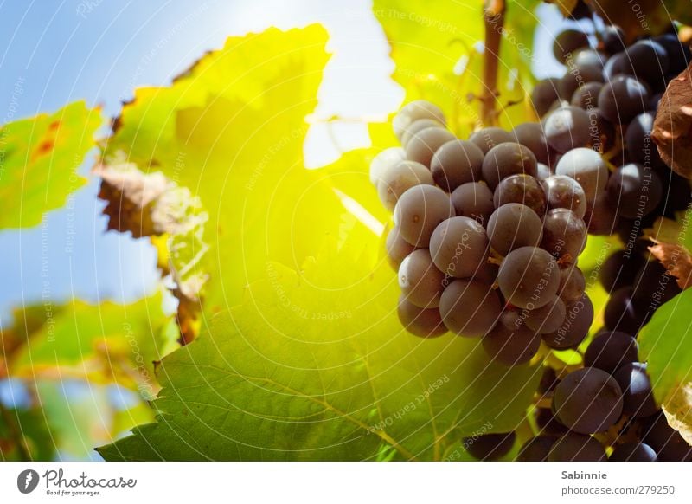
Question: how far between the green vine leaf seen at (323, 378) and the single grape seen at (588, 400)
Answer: about 6.2 centimetres

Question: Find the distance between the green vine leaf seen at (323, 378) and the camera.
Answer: about 23.4 centimetres

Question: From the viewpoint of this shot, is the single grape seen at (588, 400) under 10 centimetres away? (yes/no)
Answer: no

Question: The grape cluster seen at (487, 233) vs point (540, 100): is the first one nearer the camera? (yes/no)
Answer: yes

